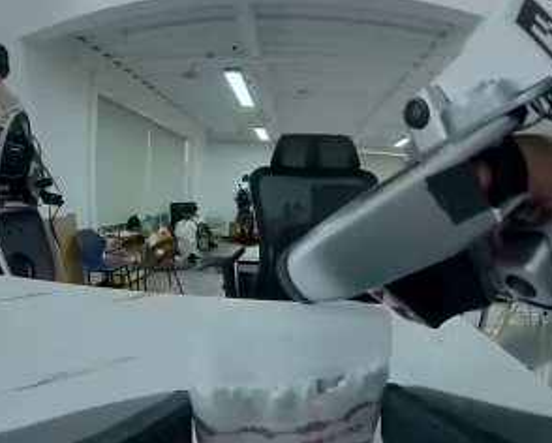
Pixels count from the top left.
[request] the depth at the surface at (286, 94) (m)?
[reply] 4.12 meters
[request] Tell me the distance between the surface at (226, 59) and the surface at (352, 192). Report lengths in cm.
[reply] 270 centimeters
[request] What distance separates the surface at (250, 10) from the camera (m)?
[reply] 2.02 meters
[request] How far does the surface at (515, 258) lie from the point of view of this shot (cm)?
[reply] 11 centimeters
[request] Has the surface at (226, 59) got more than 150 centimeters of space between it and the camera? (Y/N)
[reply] Y
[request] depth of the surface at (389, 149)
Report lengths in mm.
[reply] 5242 millimeters
